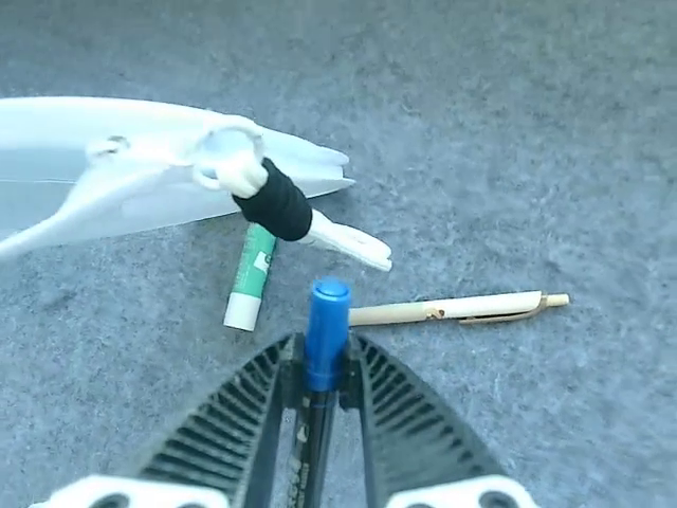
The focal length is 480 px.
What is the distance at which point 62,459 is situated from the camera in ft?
1.11

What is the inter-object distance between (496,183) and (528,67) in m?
0.08

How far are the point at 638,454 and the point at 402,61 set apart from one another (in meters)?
0.27

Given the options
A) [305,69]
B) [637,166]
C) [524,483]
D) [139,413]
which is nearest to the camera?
[524,483]

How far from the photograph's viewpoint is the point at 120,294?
0.36 meters

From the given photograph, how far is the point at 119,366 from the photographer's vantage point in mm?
343

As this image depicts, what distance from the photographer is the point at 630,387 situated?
24.0 centimetres

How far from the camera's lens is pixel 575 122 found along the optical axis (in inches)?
11.21

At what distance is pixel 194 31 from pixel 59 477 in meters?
0.36

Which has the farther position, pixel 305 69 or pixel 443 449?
pixel 305 69

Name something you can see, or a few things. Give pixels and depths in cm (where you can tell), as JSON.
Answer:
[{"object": "glue stick", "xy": [252, 277], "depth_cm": 31.0}, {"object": "pouch", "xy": [128, 159]}, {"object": "blue pen", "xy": [329, 311], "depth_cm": 11.8}]

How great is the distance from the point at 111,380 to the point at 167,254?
0.10 m

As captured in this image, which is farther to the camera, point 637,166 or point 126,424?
point 126,424

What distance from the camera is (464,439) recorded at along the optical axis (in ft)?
0.29

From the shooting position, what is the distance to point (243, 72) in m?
0.38

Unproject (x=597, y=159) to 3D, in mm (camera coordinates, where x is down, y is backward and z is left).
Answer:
(-55, -275, -142)

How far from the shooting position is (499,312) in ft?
0.86

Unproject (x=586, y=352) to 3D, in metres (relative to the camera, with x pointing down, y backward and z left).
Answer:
(0.051, -0.250, -0.123)
